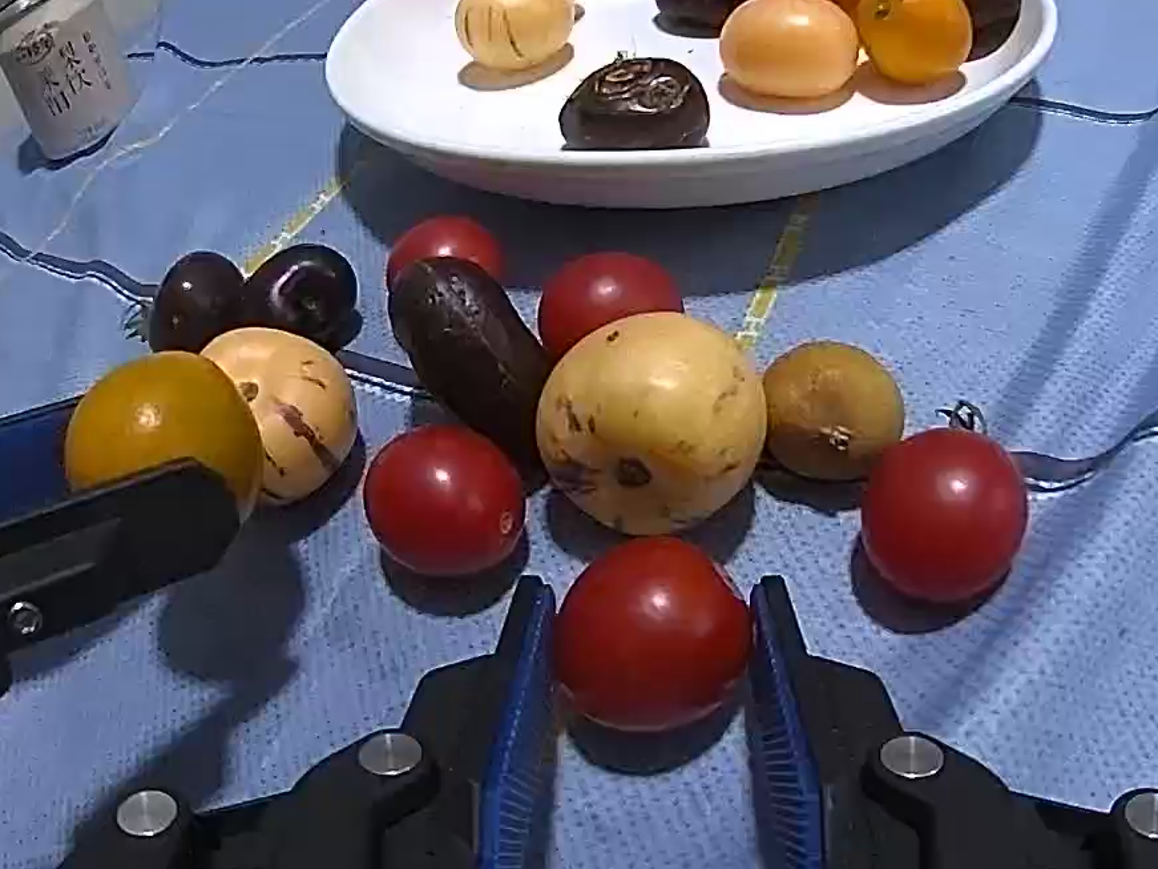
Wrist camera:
If a cover slid in from the right edge of the image, would the red tomato seen at (x=652, y=638) be hidden before or after the orange-yellow fruit seen at (x=157, y=409)?
(A) before
(B) after
Answer: A
After turning the image 90 degrees counterclockwise, is the red tomato seen at (x=652, y=638) below or above the orange-yellow fruit seen at (x=157, y=409)?
(A) above
(B) below
Answer: A
If the white plate seen at (x=400, y=73) were pushed directly away from the centre of the photo, which way would it move in the image, right or left?
(A) right
(B) left
Answer: B
